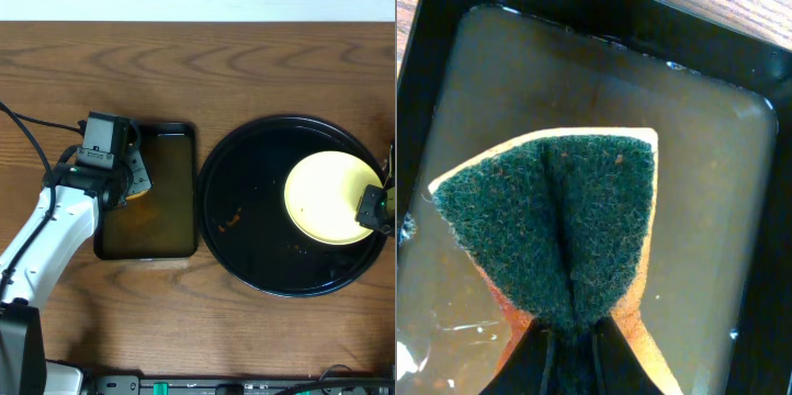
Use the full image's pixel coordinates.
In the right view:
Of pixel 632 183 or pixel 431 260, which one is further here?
pixel 431 260

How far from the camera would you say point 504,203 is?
0.08 metres

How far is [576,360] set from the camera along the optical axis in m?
0.08

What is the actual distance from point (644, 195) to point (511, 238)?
0.102ft

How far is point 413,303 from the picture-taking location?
0.15 meters

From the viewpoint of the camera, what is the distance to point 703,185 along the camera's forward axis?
19.0cm

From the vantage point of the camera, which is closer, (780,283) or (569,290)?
(569,290)

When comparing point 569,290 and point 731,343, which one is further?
point 731,343

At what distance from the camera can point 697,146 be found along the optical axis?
189 millimetres

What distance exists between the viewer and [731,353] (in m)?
0.19

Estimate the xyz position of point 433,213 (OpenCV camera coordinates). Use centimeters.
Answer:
(-7.1, 0.7, 15.3)

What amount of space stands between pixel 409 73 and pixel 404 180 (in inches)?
1.65

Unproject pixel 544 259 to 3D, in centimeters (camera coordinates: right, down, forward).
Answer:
(-1.1, 1.4, 8.0)

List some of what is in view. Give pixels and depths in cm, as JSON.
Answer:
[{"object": "green-and-yellow sponge", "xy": [560, 229], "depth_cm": 8.2}]

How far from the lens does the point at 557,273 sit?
8.0cm

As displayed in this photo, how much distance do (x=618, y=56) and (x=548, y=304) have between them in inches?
5.40

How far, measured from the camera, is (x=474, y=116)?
6.22 inches

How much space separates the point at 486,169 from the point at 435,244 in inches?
3.67
